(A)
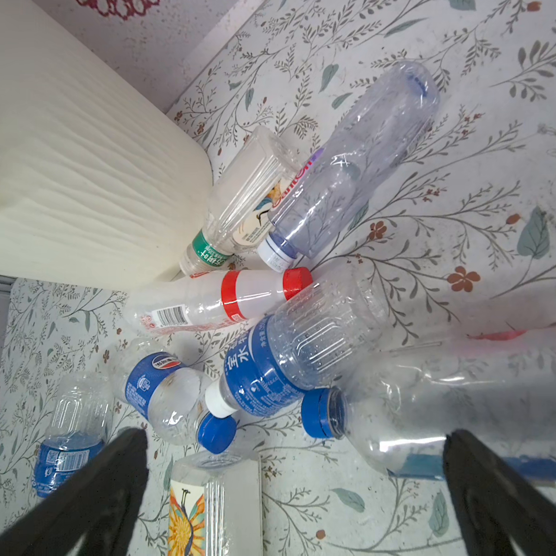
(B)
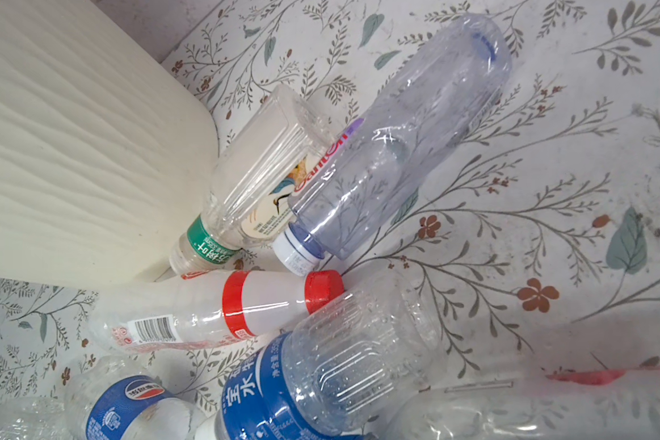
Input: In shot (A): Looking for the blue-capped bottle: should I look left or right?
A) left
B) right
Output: A)
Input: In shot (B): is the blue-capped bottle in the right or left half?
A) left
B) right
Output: B)
